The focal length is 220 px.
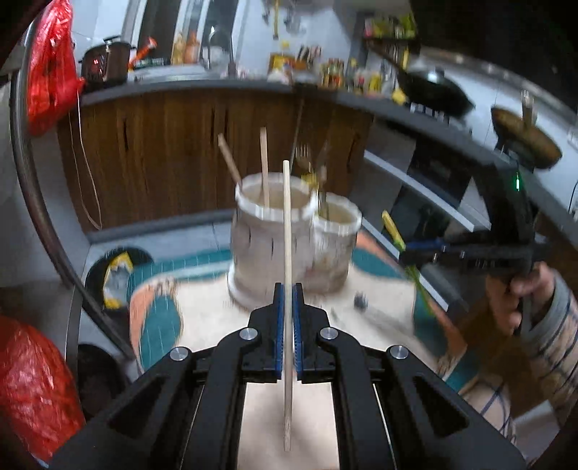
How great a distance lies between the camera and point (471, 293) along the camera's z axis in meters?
0.426

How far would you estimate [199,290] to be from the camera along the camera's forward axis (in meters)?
0.283

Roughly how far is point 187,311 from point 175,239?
94.0 centimetres

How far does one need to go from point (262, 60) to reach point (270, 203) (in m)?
1.436

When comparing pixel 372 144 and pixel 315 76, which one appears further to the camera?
pixel 315 76

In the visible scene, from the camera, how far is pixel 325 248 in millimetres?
266

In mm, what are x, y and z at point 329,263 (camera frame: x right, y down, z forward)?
(55, 32, 280)

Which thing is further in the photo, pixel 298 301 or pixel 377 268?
pixel 377 268

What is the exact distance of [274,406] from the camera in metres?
0.185

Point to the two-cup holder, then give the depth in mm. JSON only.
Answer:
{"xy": [259, 250], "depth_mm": 218}

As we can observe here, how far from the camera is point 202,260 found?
32.4cm

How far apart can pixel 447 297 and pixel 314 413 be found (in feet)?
1.738

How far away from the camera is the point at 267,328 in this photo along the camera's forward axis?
8.7cm

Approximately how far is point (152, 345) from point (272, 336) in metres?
0.220

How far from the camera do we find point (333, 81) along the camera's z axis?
1.097 m

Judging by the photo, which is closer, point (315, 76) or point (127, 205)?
point (127, 205)

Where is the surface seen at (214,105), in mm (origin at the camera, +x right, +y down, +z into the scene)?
(-312, -571, 807)

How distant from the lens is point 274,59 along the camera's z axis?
3.564 feet
